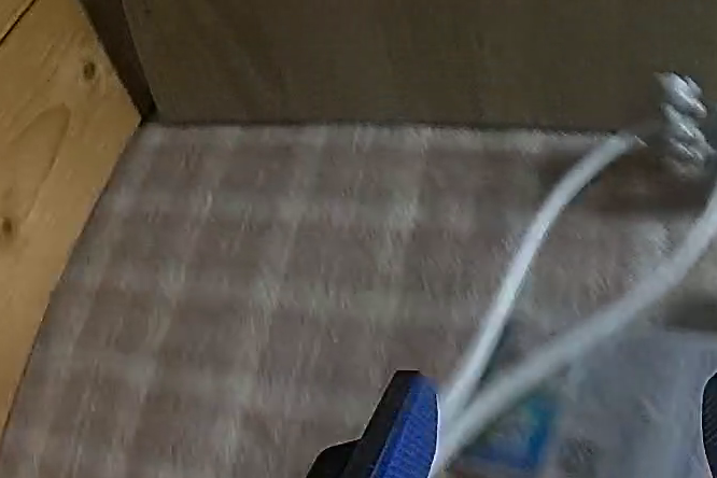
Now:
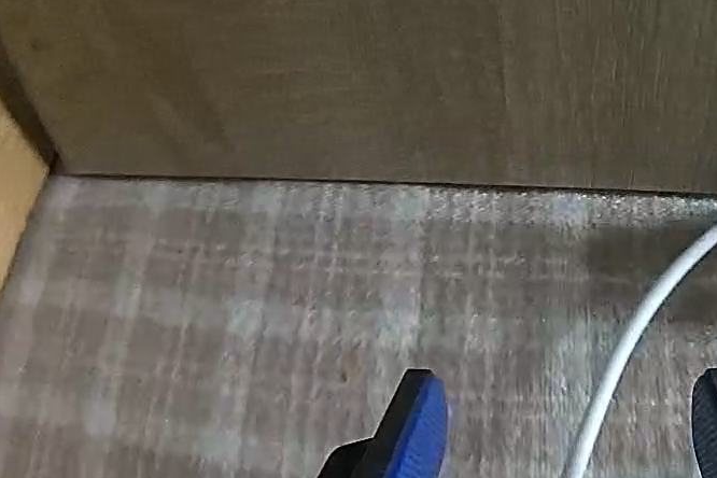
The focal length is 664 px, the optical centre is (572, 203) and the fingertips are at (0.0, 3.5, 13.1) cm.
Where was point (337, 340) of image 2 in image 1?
[358, 222]
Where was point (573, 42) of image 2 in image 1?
[527, 16]
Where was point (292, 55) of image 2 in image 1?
[338, 27]
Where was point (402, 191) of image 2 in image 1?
[411, 128]
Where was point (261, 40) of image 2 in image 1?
[316, 16]
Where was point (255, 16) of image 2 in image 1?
out of view
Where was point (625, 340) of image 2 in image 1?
[547, 212]
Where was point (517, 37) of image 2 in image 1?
[490, 13]
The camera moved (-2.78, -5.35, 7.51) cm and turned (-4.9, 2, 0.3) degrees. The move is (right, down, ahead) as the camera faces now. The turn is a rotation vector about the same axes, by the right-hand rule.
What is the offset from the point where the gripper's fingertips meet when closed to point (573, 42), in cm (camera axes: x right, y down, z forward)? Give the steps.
Match in image 1: (527, 16)
Lens distortion: small
With the camera's turn undone = (527, 16) rotated by (4.9, -2, -0.3) degrees = (501, -47)
Shift in y = -47 - 42 = -89 px
Pixels from centre = -47 - 203 = -250 px
Depth = (focal length * move down - pixels from centre * move ahead) / shift = (664 * (-5.35) - (-250) * 7.51) / (-89) = (-3552.4 - (-1877.5)) / (-89) = -1674.9 / (-89) = 18.8 cm
Right of the camera = (x - centre x) * depth / focal length = (573 - 572) * 18.8 / 664 = 0.0 cm
Down from the camera = (y - centre y) * depth / focal length = (42 - 203) * 18.8 / 664 = -4.6 cm
Offset = (right, down, depth) - fingertips = (0.0, -4.6, 18.8) - (0.0, 3.5, 13.1) = (0.0, -8.1, 5.7) cm
If I closed now, would that point be between the fingertips? no
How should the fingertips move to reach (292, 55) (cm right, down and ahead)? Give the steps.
Match in image 1: (338, 27)
Lens distortion: large, but it has little effect on this depth
With the camera's turn undone = (338, 27) rotated by (4.9, -2, -0.3) degrees = (304, -37)
Shift in y = -37 - 55 = -92 px
Pixels from centre = -37 - 203 = -240 px
Depth = (focal length * move down - pixels from centre * move ahead) / shift = (664 * (-5.35) - (-240) * 7.51) / (-92) = (-3552.4 - (-1802.4)) / (-92) = -1750 / (-92) = 19.0 cm
Right of the camera ~ -8.7 cm
Down from the camera ~ -4.6 cm
Offset = (right, down, depth) - fingertips = (-8.7, -4.6, 19.0) - (0.0, 3.5, 13.1) = (-8.7, -8.1, 5.9) cm
If I closed now, would that point be between the fingertips? no
